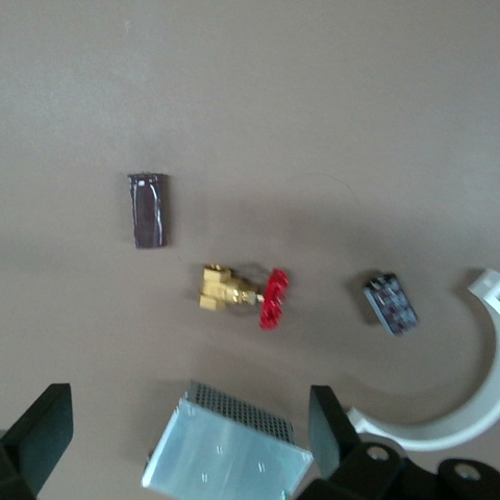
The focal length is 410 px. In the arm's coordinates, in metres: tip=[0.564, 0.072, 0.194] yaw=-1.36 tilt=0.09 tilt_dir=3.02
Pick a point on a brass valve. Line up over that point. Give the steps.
Brass valve: at (223, 289)
Going straight down, the gripper lands at: (210, 290)
Gap right in the picture ≈ 0.012 m
Gap up in the picture ≈ 0.002 m
Picture right, in the arm's axes = (cos(yaw), sin(yaw)) = (cos(-1.36), sin(-1.36)) = (0.209, -0.978)
Picture up, in the arm's axes = (-sin(yaw), cos(yaw)) = (0.978, 0.209)
Move = gap right * picture right + gap up * picture up = 0.012 * (0.209, -0.978) + 0.002 * (0.978, 0.209) = (0.004, -0.011) m
Target = tip + move = (0.564, 0.072) + (0.004, -0.011) = (0.568, 0.061) m
Distance to move = sqrt(0.004^2 + (-0.011)^2) = 0.012 m
Lined up to begin with (within 0.02 m)? 0.012 < 0.02, so yes
